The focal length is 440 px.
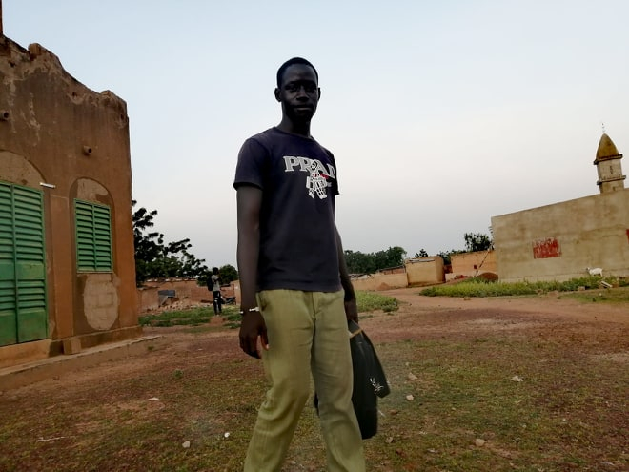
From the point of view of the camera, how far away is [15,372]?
540cm

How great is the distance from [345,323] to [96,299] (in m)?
6.71

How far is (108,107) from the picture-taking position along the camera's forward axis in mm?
8242

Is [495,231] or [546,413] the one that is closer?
[546,413]

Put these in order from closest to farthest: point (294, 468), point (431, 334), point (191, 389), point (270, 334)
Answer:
point (270, 334) < point (294, 468) < point (191, 389) < point (431, 334)

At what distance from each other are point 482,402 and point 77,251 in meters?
6.42

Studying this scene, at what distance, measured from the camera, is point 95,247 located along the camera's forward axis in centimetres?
756

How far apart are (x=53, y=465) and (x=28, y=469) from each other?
0.47 ft

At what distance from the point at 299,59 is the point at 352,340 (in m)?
1.35

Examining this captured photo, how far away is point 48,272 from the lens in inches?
258

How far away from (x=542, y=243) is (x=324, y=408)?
1968cm

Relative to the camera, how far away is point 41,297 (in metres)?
6.39

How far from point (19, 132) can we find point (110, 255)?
2.47 meters

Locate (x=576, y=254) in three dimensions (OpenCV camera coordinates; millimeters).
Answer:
(10488, 726, 17828)

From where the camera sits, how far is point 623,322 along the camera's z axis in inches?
283

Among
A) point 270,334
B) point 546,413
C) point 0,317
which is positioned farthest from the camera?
point 0,317

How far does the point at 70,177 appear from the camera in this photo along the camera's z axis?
7168 millimetres

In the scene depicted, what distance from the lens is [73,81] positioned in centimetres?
747

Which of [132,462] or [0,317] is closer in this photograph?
[132,462]

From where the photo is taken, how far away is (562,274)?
18.2m

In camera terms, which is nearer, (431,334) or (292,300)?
(292,300)

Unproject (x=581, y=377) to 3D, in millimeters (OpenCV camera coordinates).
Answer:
(2371, 1251, 3943)

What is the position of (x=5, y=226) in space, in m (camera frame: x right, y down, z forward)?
(-4.16, -0.13, 5.98)
